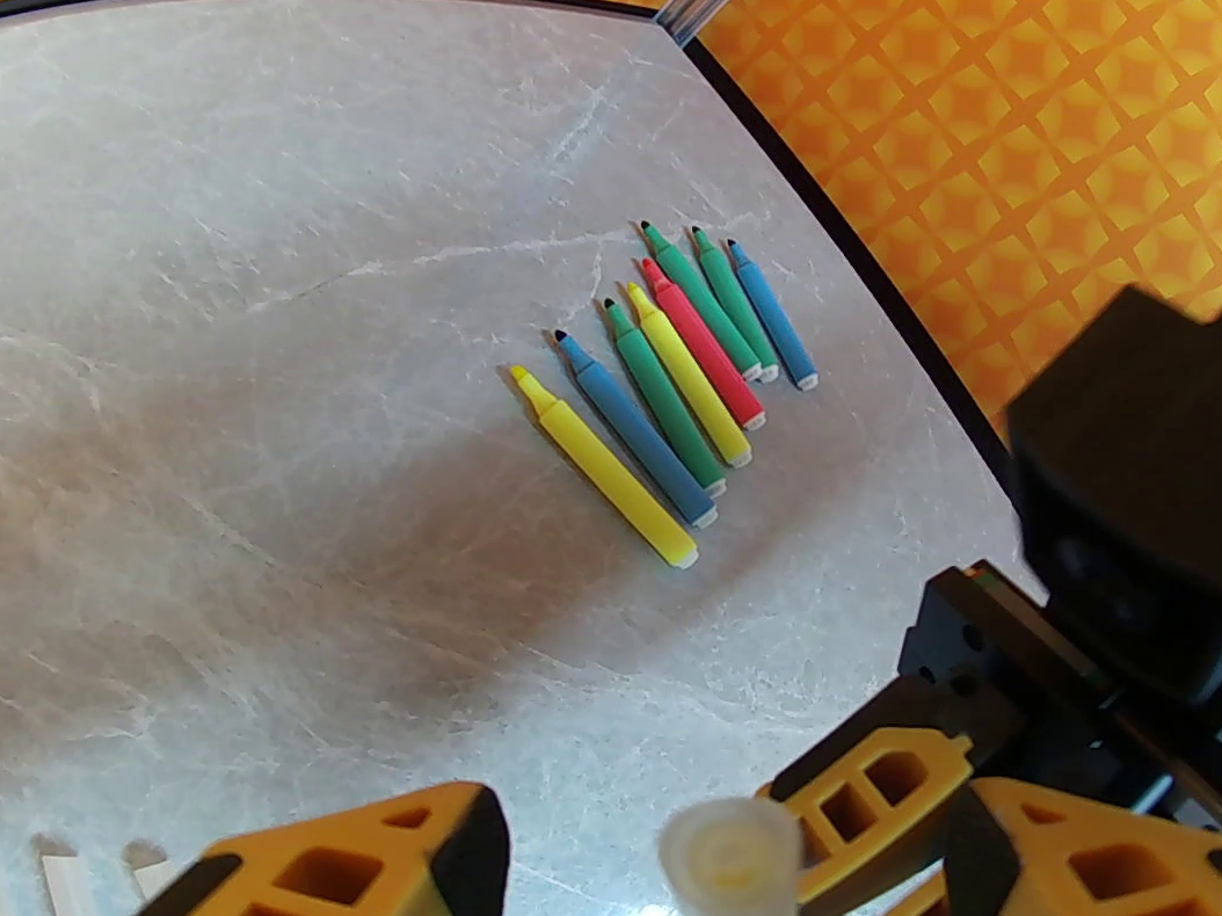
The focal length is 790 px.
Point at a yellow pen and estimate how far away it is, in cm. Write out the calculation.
Position in the image: (564, 426)
Edge pixels: (510, 368), (691, 564)
Apparent span = √((691 - 510)² + (564 - 368)²) = 267 px
Physical span ≈ 12.5 cm
Distance = focal length · physical span / apparent span = 790 · 12.5 / 267 = 37.0 cm
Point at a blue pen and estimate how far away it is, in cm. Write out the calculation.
Position in the image: (604, 393)
Edge pixels: (555, 332), (710, 522)
Apparent span = √((710 - 555)² + (522 - 332)²) = 245 px
Physical span ≈ 12.2 cm
Distance = focal length · physical span / apparent span = 790 · 12.2 / 245 = 39.3 cm
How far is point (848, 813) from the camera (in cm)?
13.8
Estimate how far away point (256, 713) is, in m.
0.21
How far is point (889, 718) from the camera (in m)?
0.14
